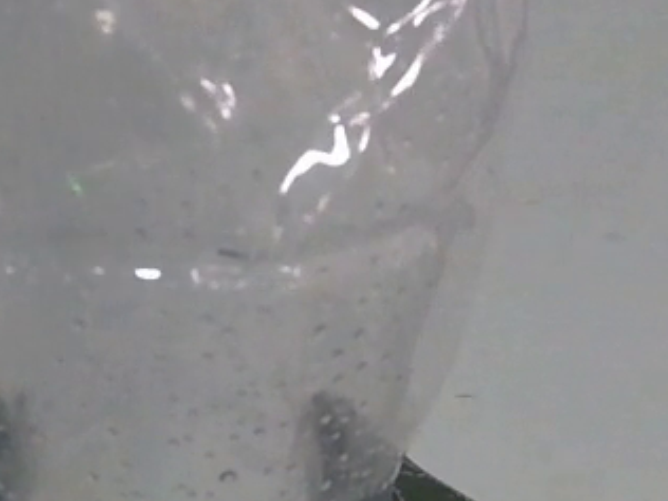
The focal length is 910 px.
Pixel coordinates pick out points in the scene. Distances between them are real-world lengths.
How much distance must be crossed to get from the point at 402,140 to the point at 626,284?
8.8 centimetres

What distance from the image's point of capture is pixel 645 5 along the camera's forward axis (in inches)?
11.69

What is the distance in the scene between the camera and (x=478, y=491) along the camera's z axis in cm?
30.3

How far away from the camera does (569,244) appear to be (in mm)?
299

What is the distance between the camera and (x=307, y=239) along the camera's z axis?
0.247 meters

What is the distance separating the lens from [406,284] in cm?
25.5

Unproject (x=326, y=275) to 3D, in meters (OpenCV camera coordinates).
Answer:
(-0.003, 0.007, 0.249)

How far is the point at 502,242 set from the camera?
0.310m

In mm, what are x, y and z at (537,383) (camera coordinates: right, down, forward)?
(63, 42, 298)

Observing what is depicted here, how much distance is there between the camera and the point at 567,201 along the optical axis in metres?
0.301

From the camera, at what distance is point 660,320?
0.283m

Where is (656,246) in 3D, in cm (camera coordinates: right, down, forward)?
(9.3, -0.1, 28.6)

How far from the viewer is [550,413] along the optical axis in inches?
11.61
